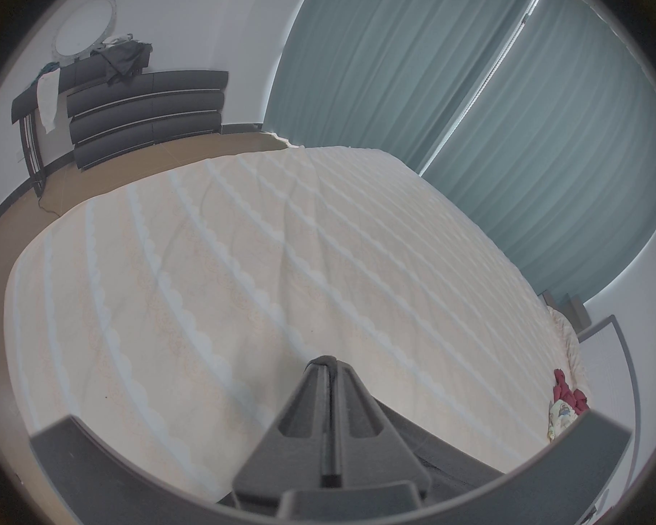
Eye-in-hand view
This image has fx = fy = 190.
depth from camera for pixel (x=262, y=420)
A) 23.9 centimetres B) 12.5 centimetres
B) 12.5 centimetres
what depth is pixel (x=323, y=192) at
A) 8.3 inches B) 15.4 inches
B) 15.4 inches
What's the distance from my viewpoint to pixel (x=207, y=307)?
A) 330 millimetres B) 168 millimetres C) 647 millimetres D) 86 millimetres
B) 168 millimetres
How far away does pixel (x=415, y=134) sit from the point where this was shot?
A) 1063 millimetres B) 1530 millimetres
A) 1063 millimetres
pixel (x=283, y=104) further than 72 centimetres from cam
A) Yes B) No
A) Yes
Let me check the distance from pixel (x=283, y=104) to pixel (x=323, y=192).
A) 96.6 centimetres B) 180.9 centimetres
B) 180.9 centimetres
